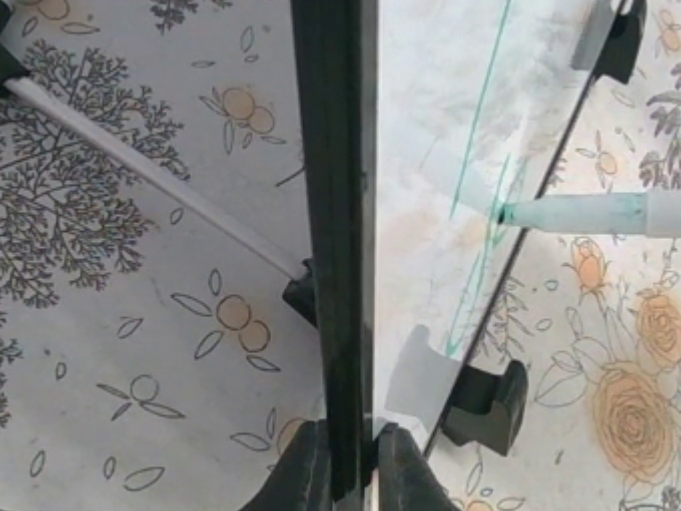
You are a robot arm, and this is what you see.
what depth is pixel column 475, row 155 at 6.1 in.
Is pixel column 463, row 205 or is pixel column 333, row 91 the farther one from the camera? Pixel column 463, row 205.
What distance is pixel column 673, row 69 from the camera at? 14.4 in.
quick q: pixel column 579, row 127 farther from cam than pixel column 23, row 13? Yes.
What's the z-distance of pixel column 593, row 279 from the camera? 11.6 in.
